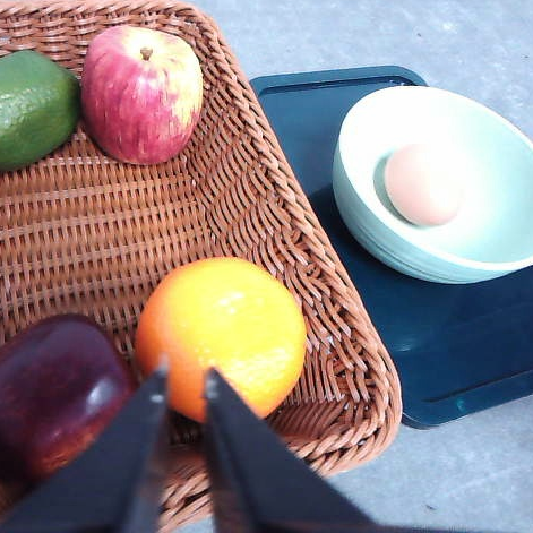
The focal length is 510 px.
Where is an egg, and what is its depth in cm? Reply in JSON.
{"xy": [427, 173], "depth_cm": 33.8}
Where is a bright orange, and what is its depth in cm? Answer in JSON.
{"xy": [220, 312], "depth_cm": 21.8}
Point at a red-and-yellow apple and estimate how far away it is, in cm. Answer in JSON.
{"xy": [143, 74], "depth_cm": 27.3}
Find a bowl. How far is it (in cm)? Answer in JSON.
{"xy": [489, 241], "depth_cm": 32.6}
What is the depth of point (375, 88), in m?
0.425
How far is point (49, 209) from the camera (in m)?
0.301
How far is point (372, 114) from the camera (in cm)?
33.3
